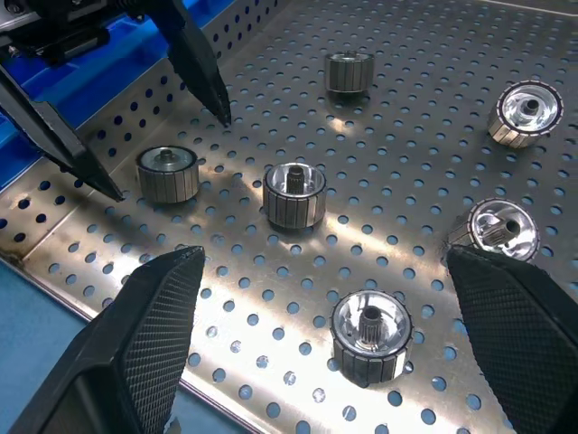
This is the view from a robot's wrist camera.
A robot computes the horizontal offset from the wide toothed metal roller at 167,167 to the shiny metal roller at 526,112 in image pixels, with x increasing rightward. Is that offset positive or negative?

positive

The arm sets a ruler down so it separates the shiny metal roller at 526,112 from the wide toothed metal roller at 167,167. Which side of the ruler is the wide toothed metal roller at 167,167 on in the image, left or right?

left

